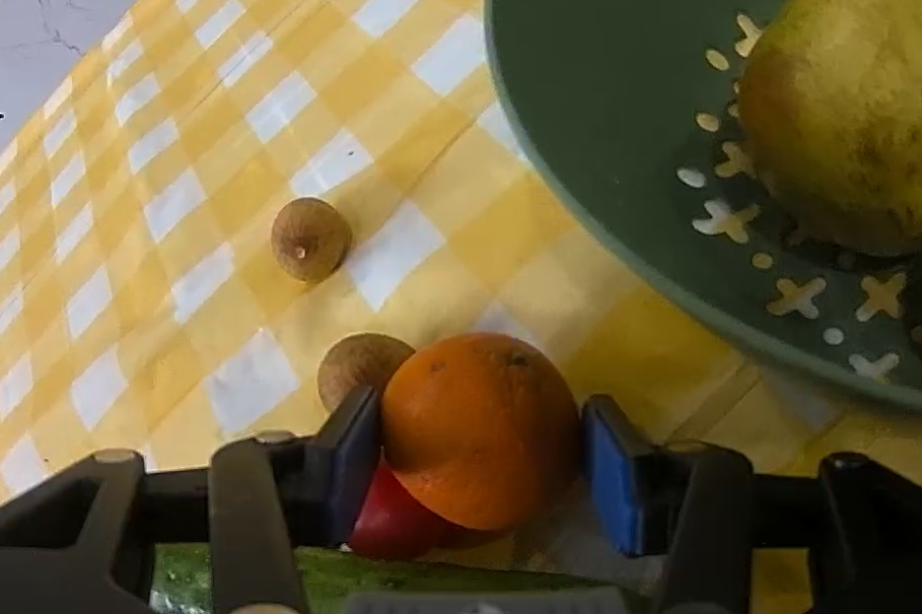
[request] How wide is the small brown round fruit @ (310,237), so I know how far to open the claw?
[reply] Approximately 0.025 metres
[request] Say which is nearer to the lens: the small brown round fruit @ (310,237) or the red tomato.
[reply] The red tomato
